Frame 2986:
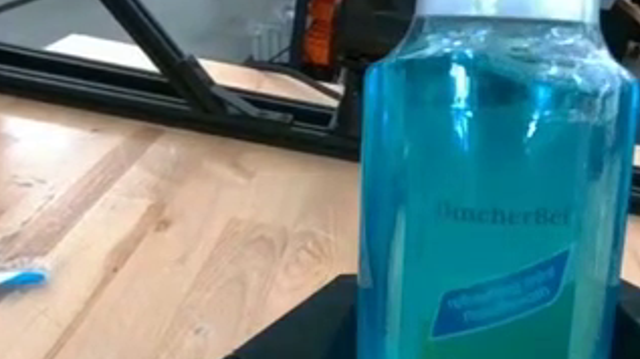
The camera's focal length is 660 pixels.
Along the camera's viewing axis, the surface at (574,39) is 3.2 in out.
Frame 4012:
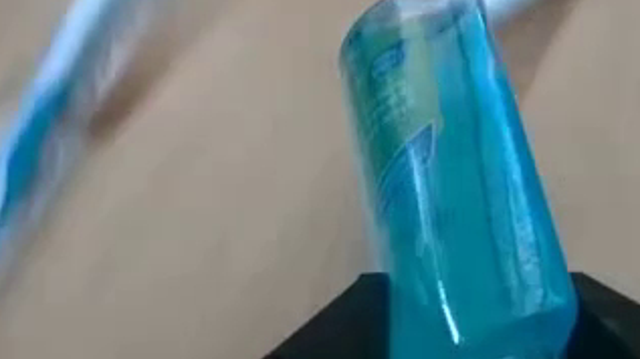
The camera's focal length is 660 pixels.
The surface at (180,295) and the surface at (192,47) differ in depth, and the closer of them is the surface at (180,295).
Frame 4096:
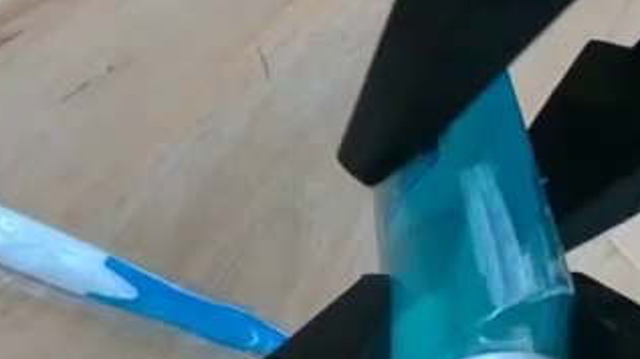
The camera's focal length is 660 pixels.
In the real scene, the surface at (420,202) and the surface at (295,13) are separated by 7.0 in, point to point.
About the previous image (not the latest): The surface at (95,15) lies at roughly 8.2 in from the camera.
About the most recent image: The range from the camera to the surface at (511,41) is 4.0 in.
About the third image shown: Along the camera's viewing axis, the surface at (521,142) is 4.2 in out.
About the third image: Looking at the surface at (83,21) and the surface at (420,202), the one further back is the surface at (83,21).
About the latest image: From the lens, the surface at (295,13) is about 10.3 in away.
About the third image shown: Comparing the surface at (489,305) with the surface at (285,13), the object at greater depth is the surface at (285,13).
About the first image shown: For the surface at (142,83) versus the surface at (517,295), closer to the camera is the surface at (517,295).
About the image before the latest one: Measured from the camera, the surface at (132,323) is 6.1 in away.
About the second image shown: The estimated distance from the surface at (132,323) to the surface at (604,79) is 5.1 in.
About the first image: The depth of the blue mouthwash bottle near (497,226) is 3.1 in.
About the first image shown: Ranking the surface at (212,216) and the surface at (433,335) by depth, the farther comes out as the surface at (212,216).
